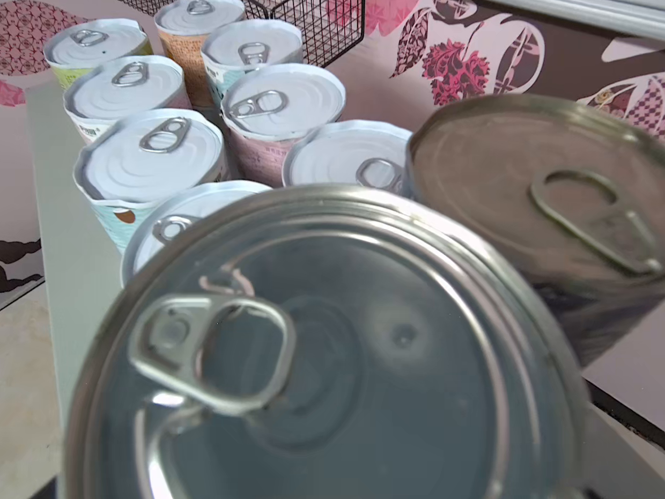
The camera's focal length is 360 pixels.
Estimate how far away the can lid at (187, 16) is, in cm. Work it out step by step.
Physical span ≈ 7.6 cm
Edges: (154, 19), (245, 11)
Span in pixels = √((245 − 154)² + (19 − 11)²) = 91 px
Distance = focal length × physical span / span in pixels = 360 × 7.6 / 91 = 30.1 cm
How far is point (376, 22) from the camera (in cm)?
47.4
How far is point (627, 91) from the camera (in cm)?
33.8
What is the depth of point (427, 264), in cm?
7.7
